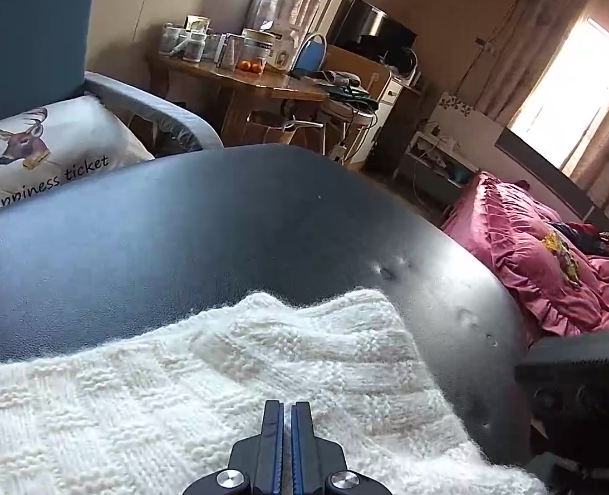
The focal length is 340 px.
Locate a pink bedcover with one point.
=> x=554, y=273
Locate a deer cushion and estimate the distance from the camera (inches).
=> x=20, y=158, 17.5 inches
Point to the cluttered wooden desk, then give the depth in inches.
=> x=259, y=80, 40.5 inches
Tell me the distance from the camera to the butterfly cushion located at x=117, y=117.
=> Not visible
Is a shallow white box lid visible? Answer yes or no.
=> No
